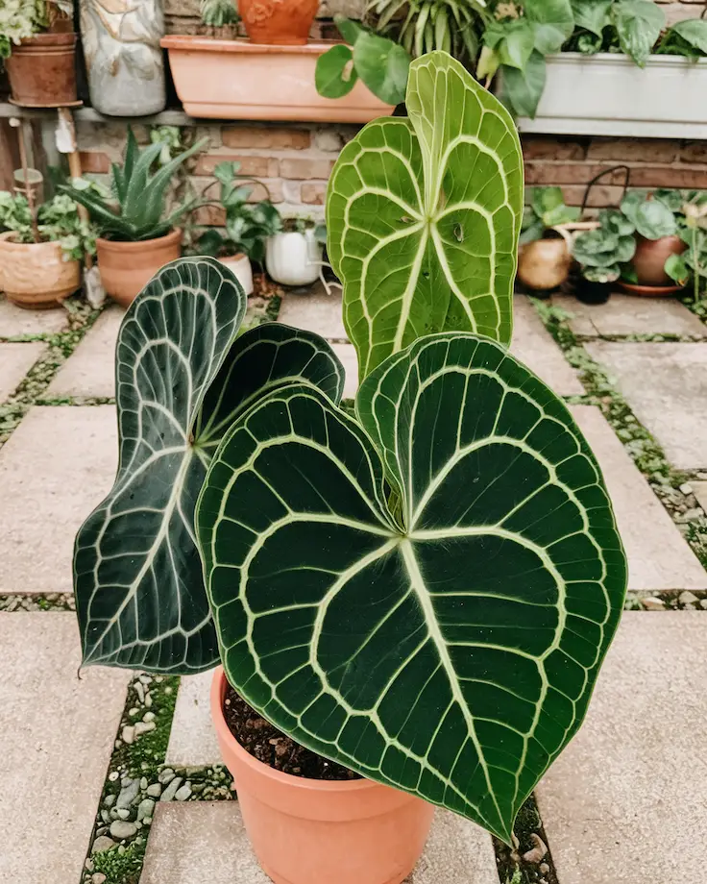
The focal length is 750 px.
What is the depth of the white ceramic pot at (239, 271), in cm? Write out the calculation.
Edges: (221, 257), (252, 293)
True size ~ 16.2 cm
Size in the image = sqrt((252 - 221)**2 + (293 - 257)**2) = 48 px
Distance = focal length * true size / size in the image = 750 * 16.2 / 48 = 253.1 cm
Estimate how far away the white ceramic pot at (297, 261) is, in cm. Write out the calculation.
Edges: (293, 231), (293, 287)
True size ~ 19.1 cm
Size in the image = 287 - 231 = 56 px
Distance = focal length * true size / size in the image = 750 * 19.1 / 56 = 255.8 cm
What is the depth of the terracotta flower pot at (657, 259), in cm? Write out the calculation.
Edges: (635, 250), (683, 250)
True size ~ 17.2 cm
Size in the image = 683 - 635 = 48 px
Distance = focal length * true size / size in the image = 750 * 17.2 / 48 = 268.8 cm
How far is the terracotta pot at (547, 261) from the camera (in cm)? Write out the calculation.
Edges: (518, 263), (570, 263)
True size ~ 18.4 cm
Size in the image = 570 - 518 = 52 px
Distance = focal length * true size / size in the image = 750 * 18.4 / 52 = 265.4 cm
